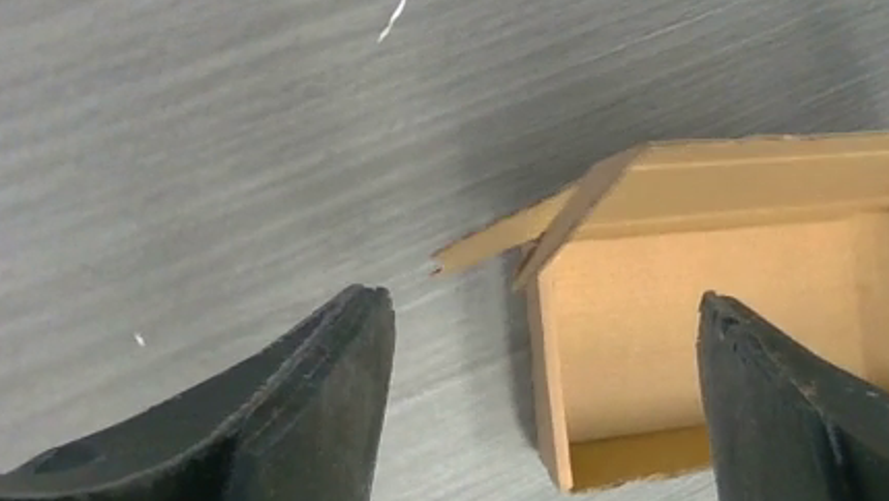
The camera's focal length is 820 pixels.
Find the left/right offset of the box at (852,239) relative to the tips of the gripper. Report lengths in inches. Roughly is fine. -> Right 5 inches.
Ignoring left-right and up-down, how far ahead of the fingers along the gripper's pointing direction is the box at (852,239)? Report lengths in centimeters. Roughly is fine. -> Roughly 14 centimeters.
